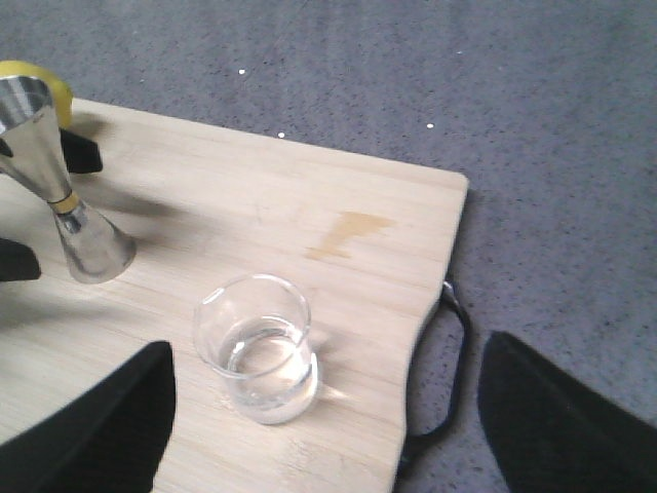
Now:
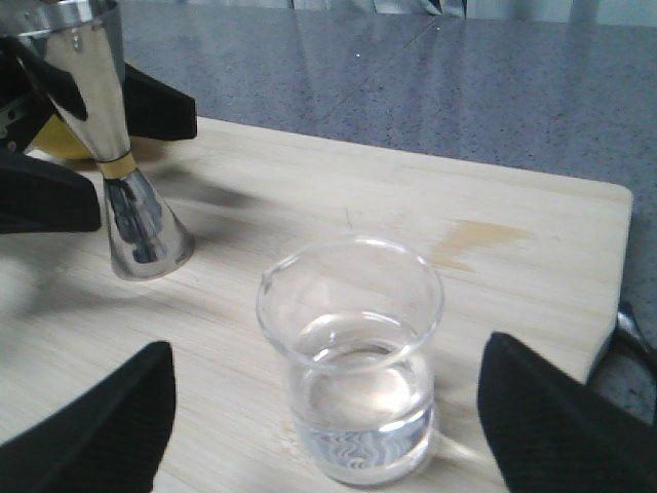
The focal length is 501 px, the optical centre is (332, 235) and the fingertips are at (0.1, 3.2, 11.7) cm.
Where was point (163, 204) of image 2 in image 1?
[104, 222]
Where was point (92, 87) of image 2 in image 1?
[40, 159]
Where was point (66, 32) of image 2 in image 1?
[16, 128]
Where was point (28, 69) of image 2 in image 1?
out of view
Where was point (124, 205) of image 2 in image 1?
[73, 231]
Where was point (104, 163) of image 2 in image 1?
[54, 203]
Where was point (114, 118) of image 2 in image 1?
[58, 173]
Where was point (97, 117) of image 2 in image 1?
[45, 176]
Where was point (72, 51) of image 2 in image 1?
[22, 140]
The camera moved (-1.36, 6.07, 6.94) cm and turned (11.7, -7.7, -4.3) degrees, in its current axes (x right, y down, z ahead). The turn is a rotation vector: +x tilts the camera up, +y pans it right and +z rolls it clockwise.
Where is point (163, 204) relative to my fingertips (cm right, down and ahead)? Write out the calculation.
In image 1: (104, 222)
Lens distortion: small
With the camera's turn undone = (104, 222) rotated by (-11.7, 7.7, 4.3) degrees = (177, 309)
Shift in y = 309 - 204 = 105 px
Pixels from centre = 309 - 235 = 74 px
Depth = (focal length * move down - pixels from centre * move ahead) / shift = (501 * 6.07 - 74 * 6.94) / 105 = (3041.07 - 513.56) / 105 = 2527.51 / 105 = 24.1 cm
Right of the camera = (x - centre x) * depth / focal length = (163 - 332) * 24.1 / 501 = -8.1 cm
Down from the camera = (y - centre y) * depth / focal length = (204 - 235) * 24.1 / 501 = -1.5 cm
Offset = (right, down, depth) - fingertips = (-8.1, -1.5, 24.1) - (0.1, 3.2, 11.7) = (-8.2, -4.7, 12.4) cm
Would closing now pinch that exact spot? no
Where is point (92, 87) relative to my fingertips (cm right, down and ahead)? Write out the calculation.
In image 1: (40, 159)
Lens distortion: small
With the camera's turn undone = (40, 159) rotated by (-11.7, 7.7, 4.3) degrees = (130, 246)
Shift in y = 246 - 87 = 159 px
Pixels from centre = 246 - 235 = 11 px
Depth = (focal length * move down - pixels from centre * move ahead) / shift = (501 * 6.07 - 11 * 6.94) / 159 = (3041.07 - 76.34) / 159 = 2964.73 / 159 = 18.6 cm
Right of the camera = (x - centre x) * depth / focal length = (92 - 332) * 18.6 / 501 = -8.9 cm
Down from the camera = (y - centre y) * depth / focal length = (87 - 235) * 18.6 / 501 = -5.5 cm
Offset = (right, down, depth) - fingertips = (-8.9, -5.5, 18.6) - (0.1, 3.2, 11.7) = (-9.0, -8.7, 6.9) cm
Would closing now pinch that exact spot? no
